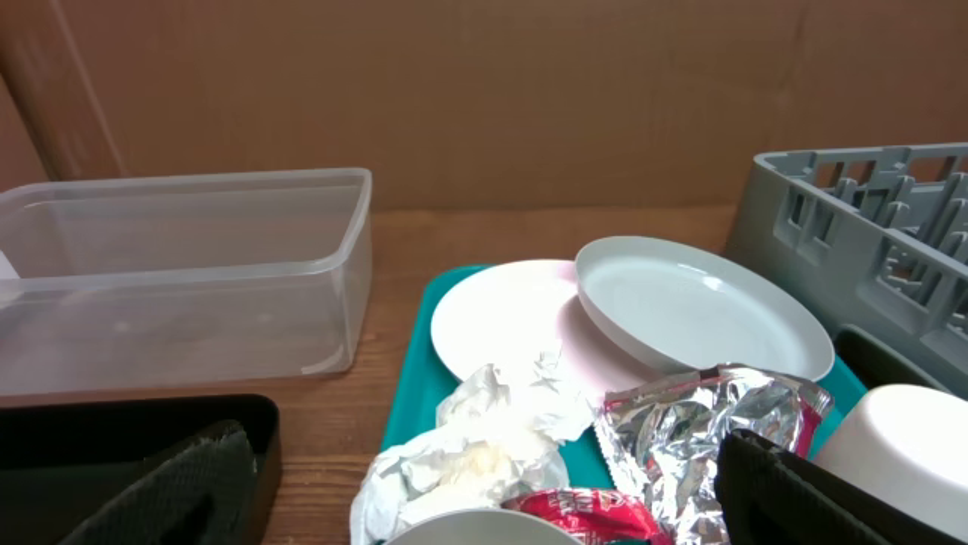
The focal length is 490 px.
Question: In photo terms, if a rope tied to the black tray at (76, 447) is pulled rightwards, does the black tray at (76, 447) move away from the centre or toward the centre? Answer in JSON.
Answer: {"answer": "toward the centre"}

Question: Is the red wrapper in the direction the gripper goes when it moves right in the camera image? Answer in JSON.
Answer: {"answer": "yes"}

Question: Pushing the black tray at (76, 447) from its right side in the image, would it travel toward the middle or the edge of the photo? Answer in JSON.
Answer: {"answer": "the edge"}

